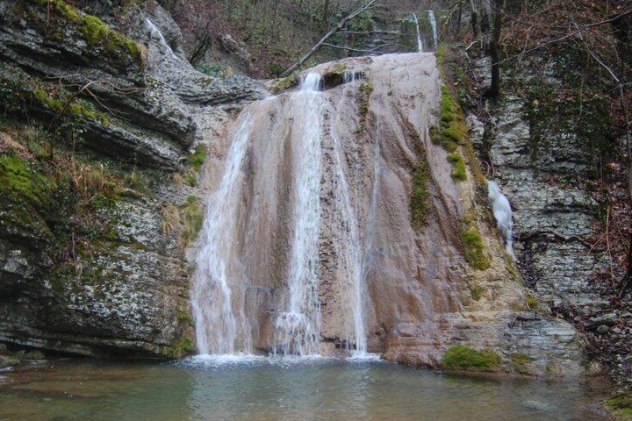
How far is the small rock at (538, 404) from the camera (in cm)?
569.1
